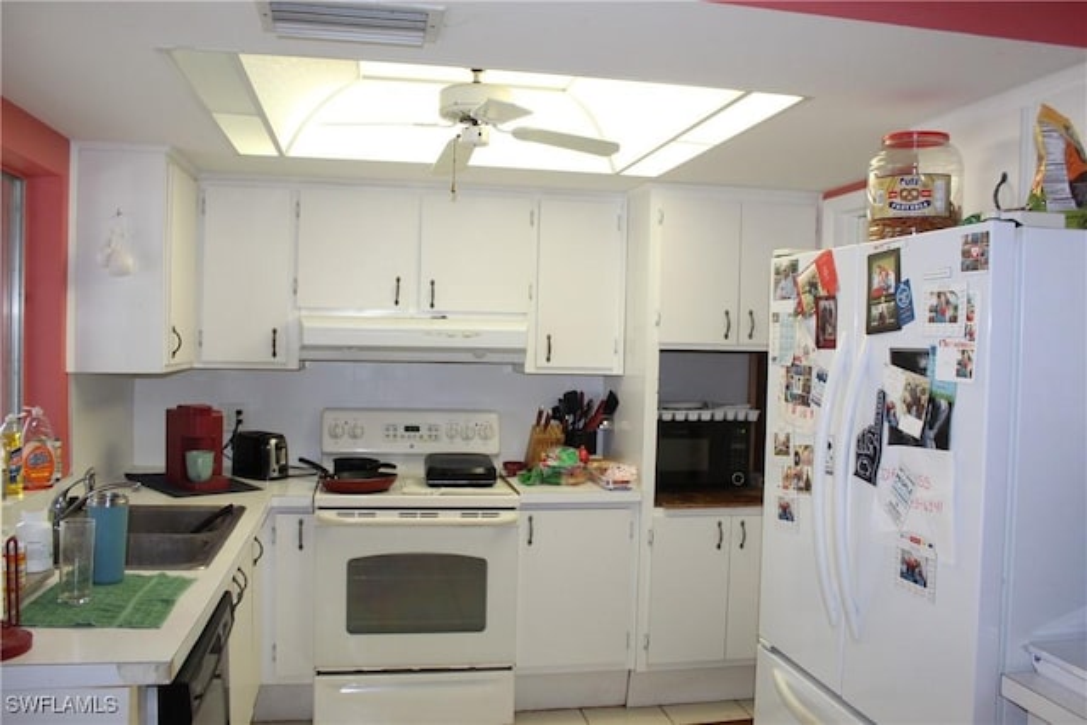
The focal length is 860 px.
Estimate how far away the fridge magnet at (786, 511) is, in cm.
229.2
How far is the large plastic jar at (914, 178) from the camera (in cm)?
210.7
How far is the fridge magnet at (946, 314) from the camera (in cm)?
174.0
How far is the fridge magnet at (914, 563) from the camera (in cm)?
180.4
